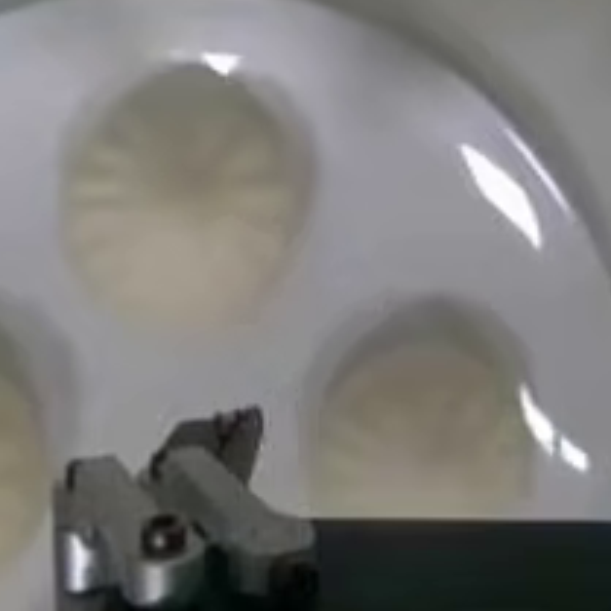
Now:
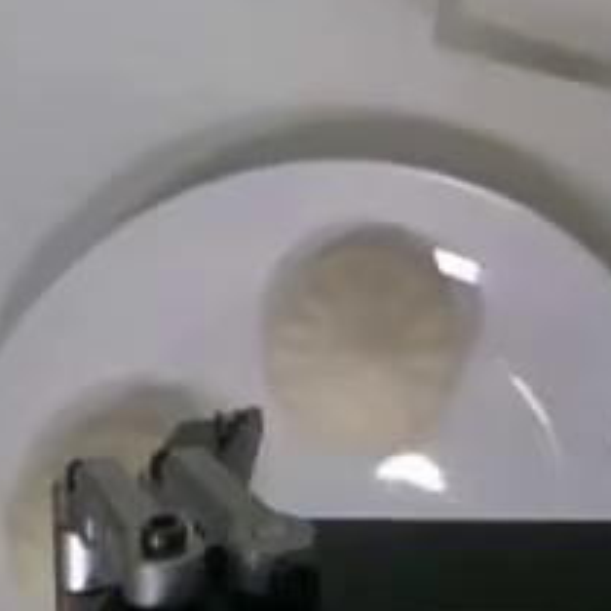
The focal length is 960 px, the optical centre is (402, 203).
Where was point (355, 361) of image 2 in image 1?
[175, 223]
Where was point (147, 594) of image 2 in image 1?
on the gripper
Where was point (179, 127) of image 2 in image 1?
out of view
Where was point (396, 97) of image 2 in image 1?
out of view
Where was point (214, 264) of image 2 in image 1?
out of view
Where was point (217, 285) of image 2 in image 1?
out of view
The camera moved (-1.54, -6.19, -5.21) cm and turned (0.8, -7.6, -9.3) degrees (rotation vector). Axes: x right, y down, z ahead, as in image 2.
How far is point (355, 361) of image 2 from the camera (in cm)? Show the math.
Same point in image 1: (175, 223)
Lens distortion: small
Without the rotation = (175, 223) rotated by (-0.8, 7.6, 9.3) degrees = (304, 210)
Disparity in y = 210 - 361 = -151 px
Pixels from centre = 210 - 203 = 7 px
Depth = (focal length * move down - pixels from centre * move ahead) / disparity = (960 * (-6.19) - 7 * (-5.21)) / (-151) = (-5942.4 - (-36.47)) / (-151) = -5905.93 / (-151) = 39.1 cm
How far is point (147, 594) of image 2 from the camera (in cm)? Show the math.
Same point in image 1: it moves with the camera, so can't triangulate
Depth by eye: about 14.1 cm
